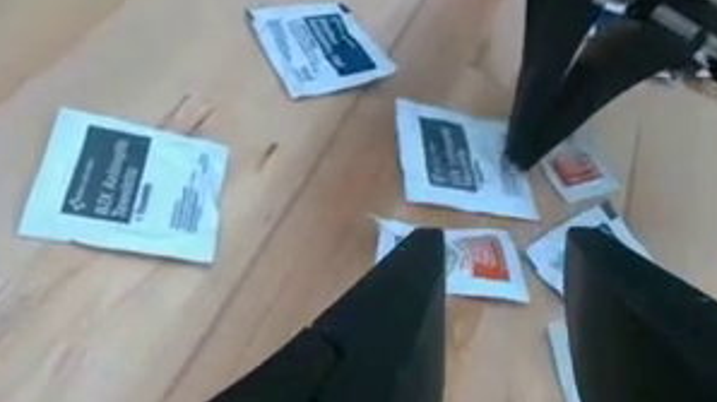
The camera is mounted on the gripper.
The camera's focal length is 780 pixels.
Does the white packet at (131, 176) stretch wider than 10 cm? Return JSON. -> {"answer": false}
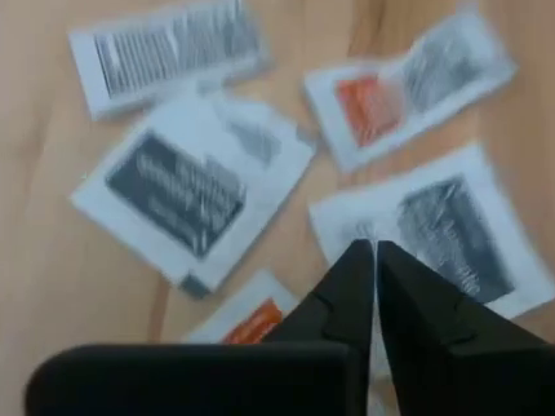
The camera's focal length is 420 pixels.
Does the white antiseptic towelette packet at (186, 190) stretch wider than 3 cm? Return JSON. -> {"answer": true}
